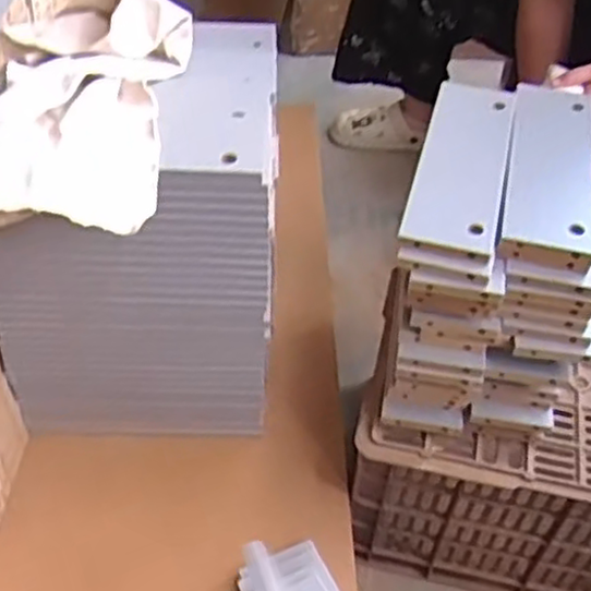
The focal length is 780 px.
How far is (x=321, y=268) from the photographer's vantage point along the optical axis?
106.3 cm

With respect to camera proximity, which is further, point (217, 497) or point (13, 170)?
point (217, 497)

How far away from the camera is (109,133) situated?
0.659 m

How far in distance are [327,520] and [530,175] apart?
1.360ft

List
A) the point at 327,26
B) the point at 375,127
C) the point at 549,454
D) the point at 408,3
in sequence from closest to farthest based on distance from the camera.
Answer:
1. the point at 549,454
2. the point at 408,3
3. the point at 375,127
4. the point at 327,26

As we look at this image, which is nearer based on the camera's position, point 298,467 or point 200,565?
point 200,565

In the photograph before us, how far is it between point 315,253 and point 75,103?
479 millimetres

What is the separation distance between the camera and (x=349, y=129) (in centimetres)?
146.6

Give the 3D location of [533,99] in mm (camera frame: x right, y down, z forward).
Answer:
(250, -205, 819)

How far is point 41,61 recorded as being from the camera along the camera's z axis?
714mm

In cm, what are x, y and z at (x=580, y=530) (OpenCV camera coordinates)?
(30.2, 24.9, 80.8)

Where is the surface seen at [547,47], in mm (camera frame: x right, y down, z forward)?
(367, -360, 1136)

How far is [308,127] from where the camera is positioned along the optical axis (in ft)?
3.905

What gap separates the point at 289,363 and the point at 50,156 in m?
0.424

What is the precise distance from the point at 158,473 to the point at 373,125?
84.2 cm

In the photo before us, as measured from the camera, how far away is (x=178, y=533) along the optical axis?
80.9 cm

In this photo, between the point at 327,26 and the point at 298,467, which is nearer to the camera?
the point at 298,467

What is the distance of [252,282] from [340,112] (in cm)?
83.4

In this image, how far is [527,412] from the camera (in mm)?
765

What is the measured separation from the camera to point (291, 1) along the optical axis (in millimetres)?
1586

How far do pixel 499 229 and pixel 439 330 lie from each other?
105mm

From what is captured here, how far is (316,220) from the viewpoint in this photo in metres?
1.129

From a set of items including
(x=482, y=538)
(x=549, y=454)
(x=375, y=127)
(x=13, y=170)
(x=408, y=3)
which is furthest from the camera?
(x=375, y=127)
